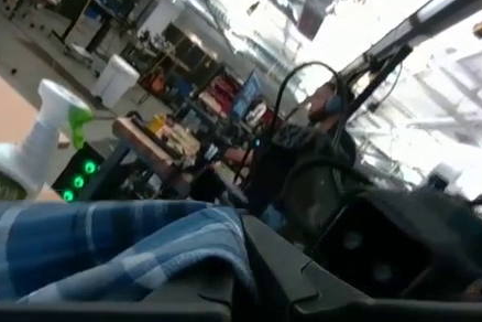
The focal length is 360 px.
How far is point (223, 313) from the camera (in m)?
0.04
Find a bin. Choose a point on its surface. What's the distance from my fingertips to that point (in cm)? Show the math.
Where the fingertips would meet: at (241, 234), depth ~ 11.0 cm
Bin: at (119, 78), depth ~ 492.1 cm
Ahead = object depth - fingertip depth = 492.1 - 11.0 = 481.1 cm
Right of the fingertips ~ -124.4 cm
Down from the fingertips ~ -130.0 cm
Straight-line distance = sqrt(ahead**2 + right**2 + down**2) = sqrt(481.1**2 + (-124.4)**2 + (-130.0)**2) = 513.6 cm
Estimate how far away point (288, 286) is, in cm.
6.5
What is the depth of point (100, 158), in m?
2.10
